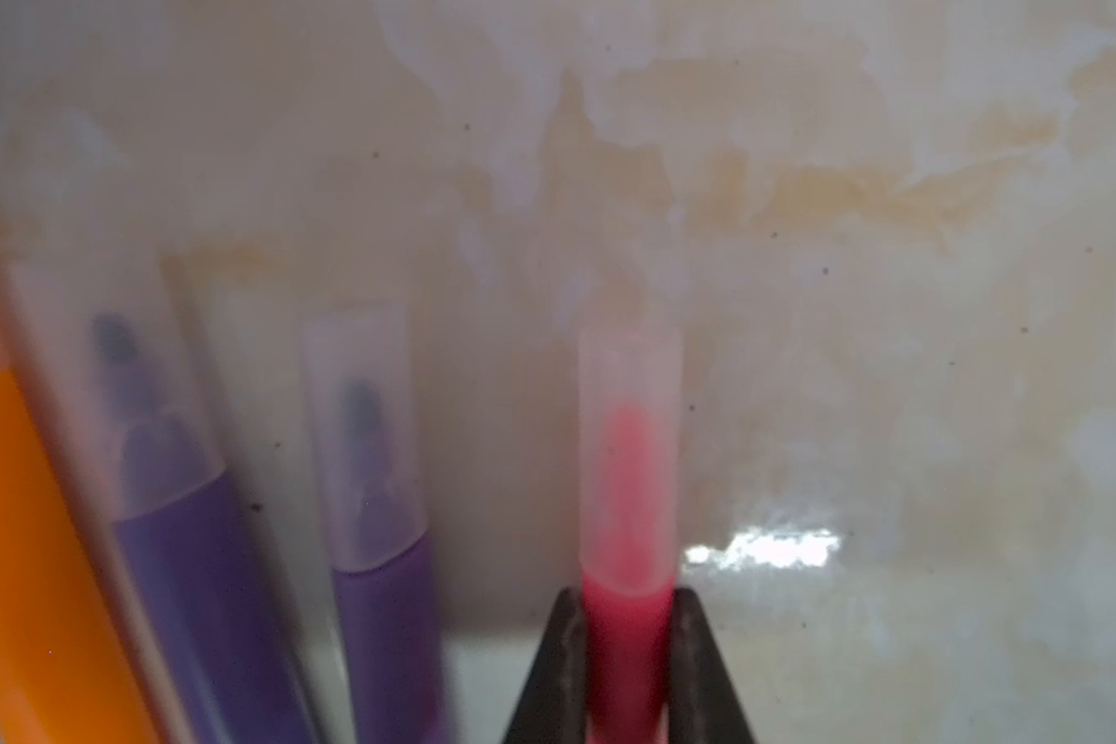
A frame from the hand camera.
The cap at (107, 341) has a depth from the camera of 8.7 centimetres.
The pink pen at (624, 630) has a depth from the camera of 8.0 centimetres.
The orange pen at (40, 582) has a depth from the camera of 8.5 centimetres.
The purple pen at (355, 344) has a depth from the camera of 9.1 centimetres.
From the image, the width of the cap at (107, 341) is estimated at 2.3 centimetres.
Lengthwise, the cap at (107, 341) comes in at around 3.8 centimetres.
